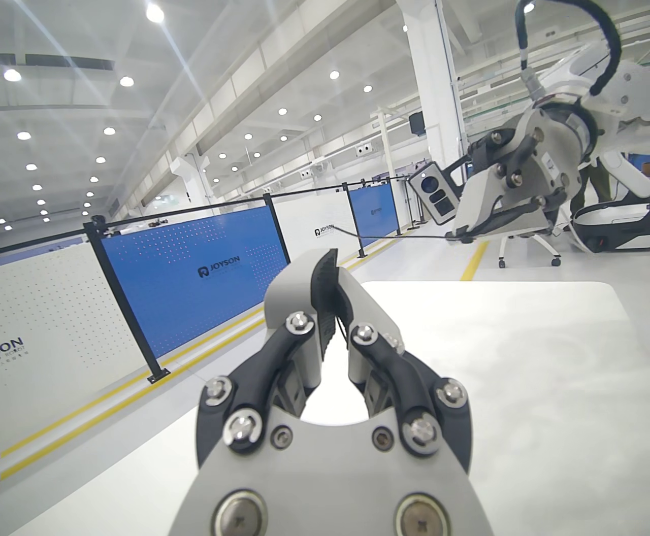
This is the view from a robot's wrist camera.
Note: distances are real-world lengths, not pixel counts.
Point (432, 165) and point (64, 298): distance? Use a full sentence.
Point (432, 165) and point (64, 298) sit about 2.13 metres from each other.
Point (64, 298) or point (130, 137): which one is nearer the camera? Use a full sentence.
Out of point (64, 298) and point (130, 137), closest to the camera is point (64, 298).
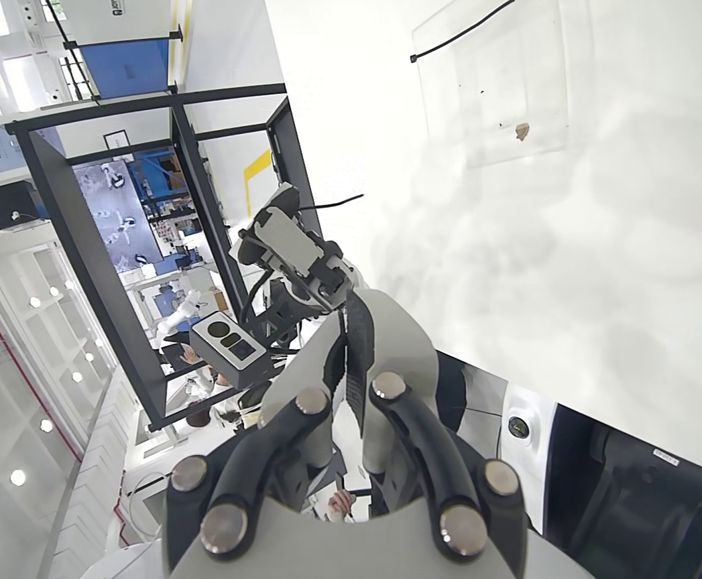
Point (674, 260) and point (304, 443): distance? Use a full sentence.
Point (674, 260) and point (304, 443) sit about 0.25 metres from each other.
Point (82, 69) or point (674, 260): which one is nearer the camera? Use a full sentence.
Out of point (82, 69) and point (674, 260), closest to the camera is point (674, 260).
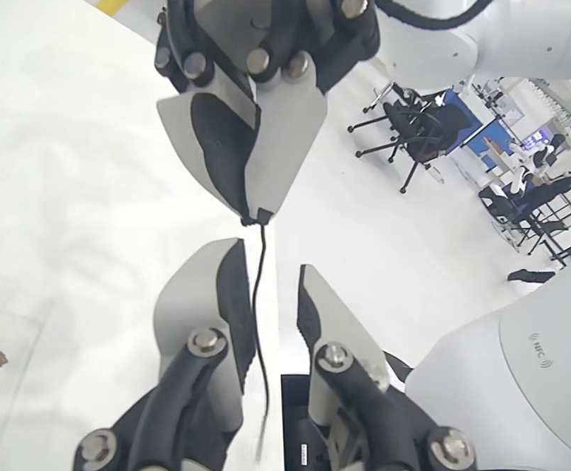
Point (156, 403) and point (506, 296): distance? Use a full sentence.
Point (156, 403) and point (506, 296) sit about 3.77 metres from each other.
Point (418, 314) or point (61, 329): which one is nearer the camera? Use a full sentence.
Out of point (418, 314) and point (61, 329), closest to the camera is point (61, 329).
